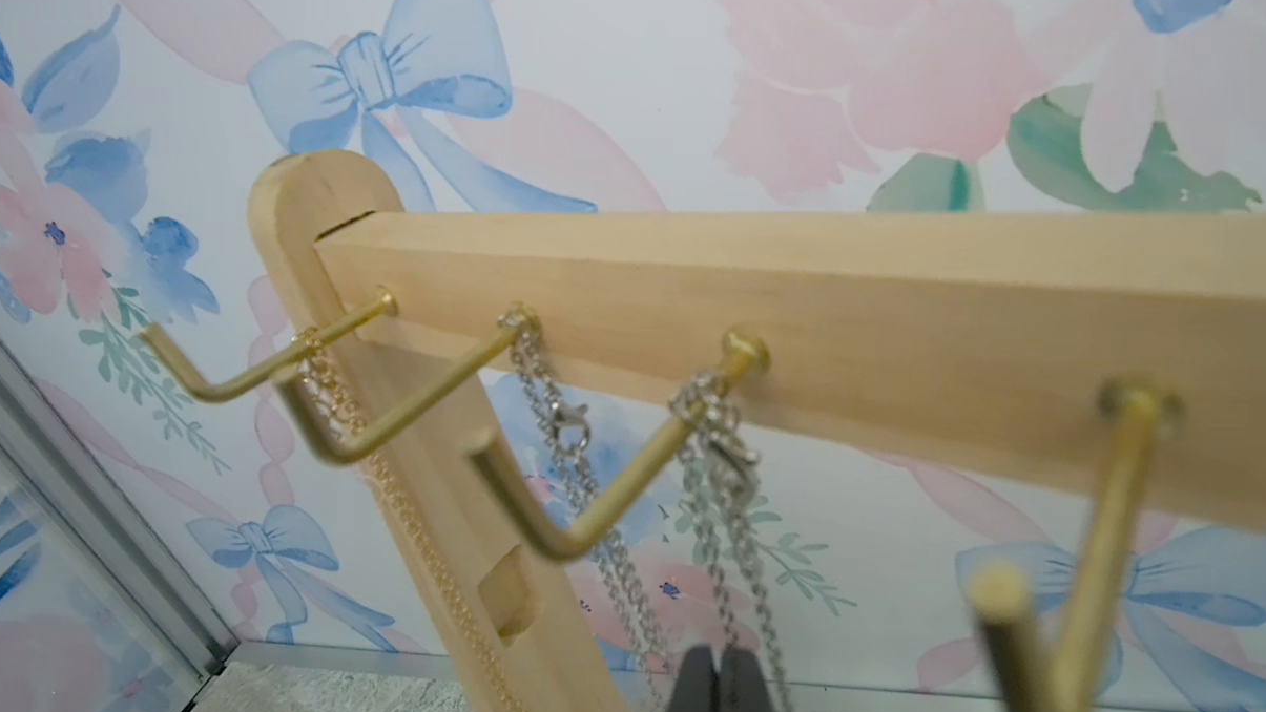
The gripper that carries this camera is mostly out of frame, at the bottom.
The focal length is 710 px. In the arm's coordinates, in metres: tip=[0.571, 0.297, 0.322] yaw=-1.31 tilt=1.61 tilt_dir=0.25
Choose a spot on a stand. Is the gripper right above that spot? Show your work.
Stand: at (1076, 358)
Spot straight below the gripper: (734, 683)
Offset right in the image ≈ 0.042 m
Offset up in the image ≈ -0.012 m (measured parallel to the ground, though from here the point appears above the landing spot)
Image right, in the arm's axes = (cos(yaw), sin(yaw)) = (cos(-1.31), sin(-1.31)) = (0.258, -0.966)
Image up, in the arm's axes = (-sin(yaw), cos(yaw)) = (0.966, 0.258)
Move = offset right × image right + offset up × image up = 0.042 × (0.258, -0.966) + (-0.012) × (0.966, 0.258) = (-0.001, -0.044) m
Goal = tip + move = (0.571, 0.297) + (-0.001, -0.044) = (0.570, 0.253) m
Distance to move = √((-0.001)² + (-0.044)²) = 0.044 m
Lined up (within 0.02 m)? 0.044 ≥ 0.02, so no
